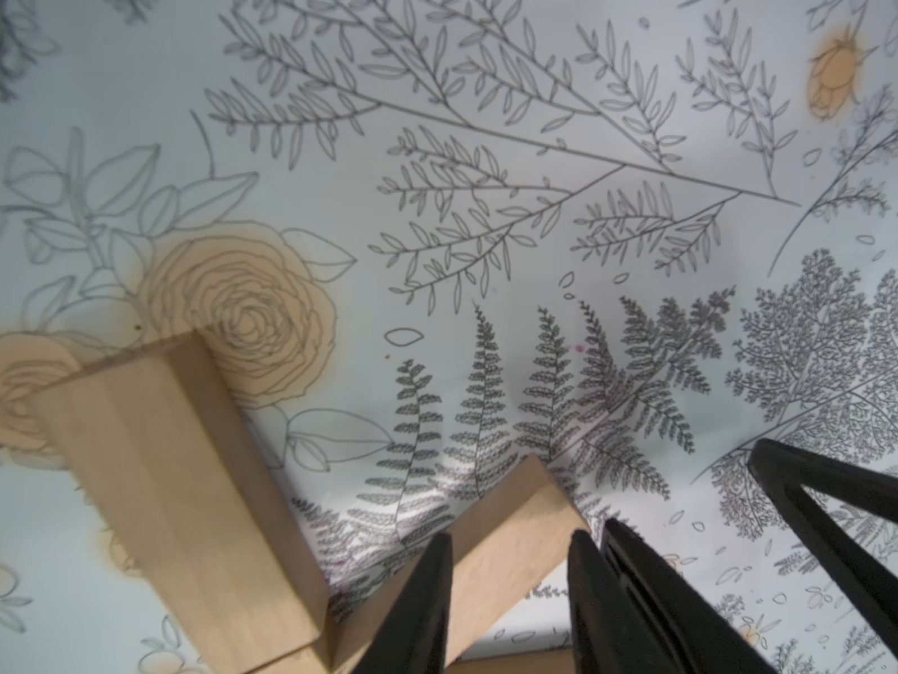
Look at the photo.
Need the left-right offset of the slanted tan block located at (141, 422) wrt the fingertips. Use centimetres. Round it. 7 to the left
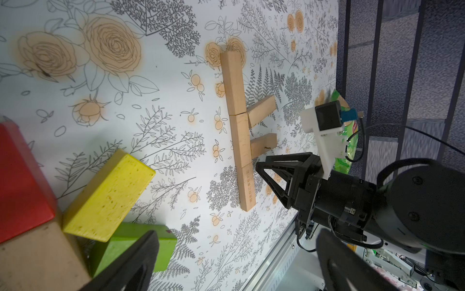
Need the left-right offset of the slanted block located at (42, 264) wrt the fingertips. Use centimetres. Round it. 12 to the left
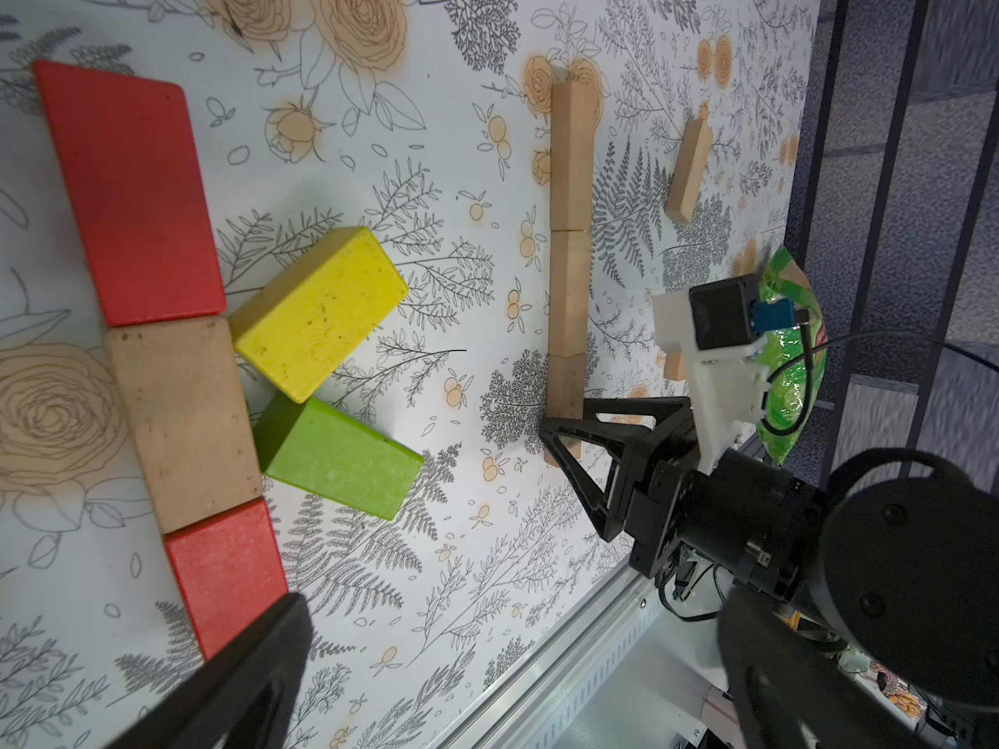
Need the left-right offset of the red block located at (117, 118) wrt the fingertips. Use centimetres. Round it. 10 to the left
